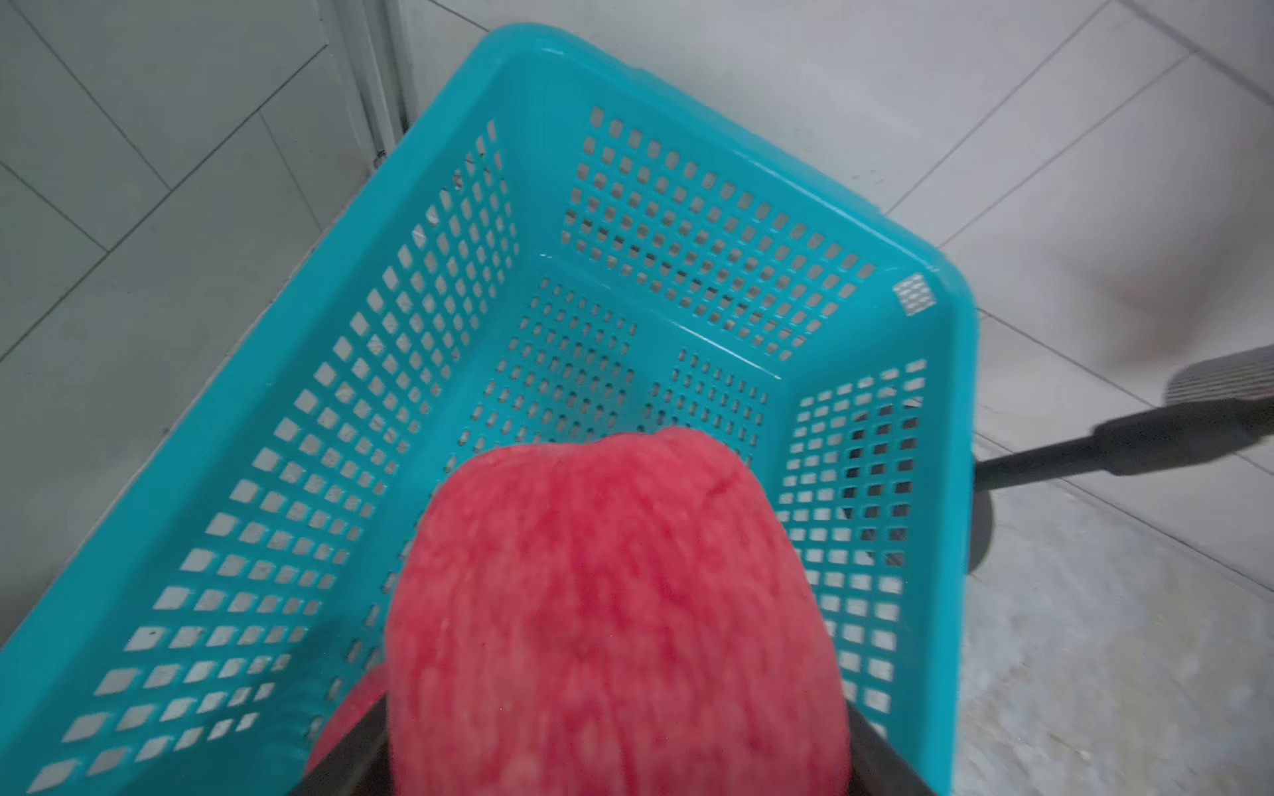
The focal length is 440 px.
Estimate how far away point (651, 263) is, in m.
0.270
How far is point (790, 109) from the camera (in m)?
0.221
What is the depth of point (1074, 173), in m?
0.202
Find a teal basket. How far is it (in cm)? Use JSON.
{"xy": [586, 269], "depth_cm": 28.5}
